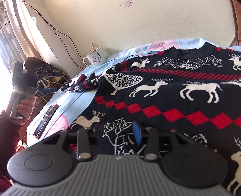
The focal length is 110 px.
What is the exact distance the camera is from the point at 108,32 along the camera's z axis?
1.529 feet

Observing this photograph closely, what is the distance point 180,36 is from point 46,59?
3.173 ft

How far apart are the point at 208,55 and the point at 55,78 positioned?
0.807 metres

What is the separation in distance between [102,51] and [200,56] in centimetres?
48.3

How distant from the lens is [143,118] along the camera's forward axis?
15.6 centimetres

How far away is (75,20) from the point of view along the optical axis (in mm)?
503

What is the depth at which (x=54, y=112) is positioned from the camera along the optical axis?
368mm

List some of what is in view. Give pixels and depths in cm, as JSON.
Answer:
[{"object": "dark phone", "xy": [46, 120], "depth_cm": 34.4}, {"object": "light blue sheet", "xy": [75, 99], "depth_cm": 35.4}, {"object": "small black knit sweater", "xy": [173, 84], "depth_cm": 16.5}]

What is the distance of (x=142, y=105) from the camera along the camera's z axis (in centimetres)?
17.3

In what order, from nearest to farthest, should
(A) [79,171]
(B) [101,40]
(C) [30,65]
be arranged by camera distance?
(A) [79,171] < (B) [101,40] < (C) [30,65]

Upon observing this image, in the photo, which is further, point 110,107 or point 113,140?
point 110,107

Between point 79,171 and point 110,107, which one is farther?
point 110,107

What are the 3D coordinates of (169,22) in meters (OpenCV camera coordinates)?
(0.176, -0.250, 0.284)

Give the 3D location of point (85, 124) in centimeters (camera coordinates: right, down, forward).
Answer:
(-6.3, 5.5, 21.5)

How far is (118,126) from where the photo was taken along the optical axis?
172 mm

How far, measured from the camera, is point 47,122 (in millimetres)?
339

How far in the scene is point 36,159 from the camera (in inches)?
1.71

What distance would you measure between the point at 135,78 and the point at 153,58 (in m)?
0.111
